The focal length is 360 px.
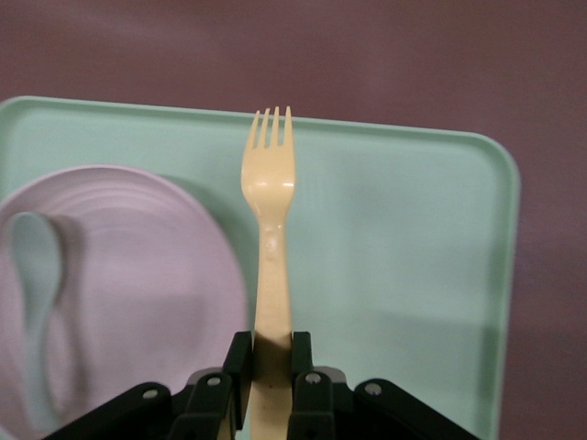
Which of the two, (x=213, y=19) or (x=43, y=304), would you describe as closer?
(x=43, y=304)

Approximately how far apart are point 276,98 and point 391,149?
0.287 ft

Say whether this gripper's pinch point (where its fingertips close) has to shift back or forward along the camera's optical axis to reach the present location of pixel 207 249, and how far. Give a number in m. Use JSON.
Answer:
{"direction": "forward", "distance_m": 0.080}

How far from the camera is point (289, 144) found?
0.537 feet

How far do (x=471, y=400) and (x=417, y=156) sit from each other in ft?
0.547

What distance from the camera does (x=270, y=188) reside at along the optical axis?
155 millimetres

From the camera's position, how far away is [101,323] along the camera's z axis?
9.52 inches

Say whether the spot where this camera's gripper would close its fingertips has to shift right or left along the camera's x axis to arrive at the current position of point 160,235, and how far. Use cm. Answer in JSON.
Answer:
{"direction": "left", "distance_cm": 8.1}

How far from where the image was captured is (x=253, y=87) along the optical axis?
0.821 ft

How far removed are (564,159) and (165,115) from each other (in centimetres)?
27.4

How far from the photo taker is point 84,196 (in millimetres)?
238

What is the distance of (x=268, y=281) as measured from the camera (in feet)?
0.496

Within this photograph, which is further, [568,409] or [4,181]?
[4,181]

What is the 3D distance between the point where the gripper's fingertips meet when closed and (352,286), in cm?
9.2

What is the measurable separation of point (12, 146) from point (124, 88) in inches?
3.61

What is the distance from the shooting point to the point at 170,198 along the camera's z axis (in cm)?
23.5

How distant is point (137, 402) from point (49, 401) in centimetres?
18.3

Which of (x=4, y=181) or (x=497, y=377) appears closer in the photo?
(x=497, y=377)

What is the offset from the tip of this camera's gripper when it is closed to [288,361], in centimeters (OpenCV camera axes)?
(0.8, -0.3, -2.0)

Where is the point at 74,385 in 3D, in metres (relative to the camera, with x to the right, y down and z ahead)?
(-0.150, 0.111, 0.239)

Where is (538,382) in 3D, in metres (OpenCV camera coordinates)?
(0.162, 0.107, 0.234)

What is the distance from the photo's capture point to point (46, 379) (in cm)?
23.1

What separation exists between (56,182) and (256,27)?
17.2cm

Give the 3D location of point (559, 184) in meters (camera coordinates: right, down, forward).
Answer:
(0.178, -0.025, 0.237)

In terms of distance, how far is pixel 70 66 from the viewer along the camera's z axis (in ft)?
0.850
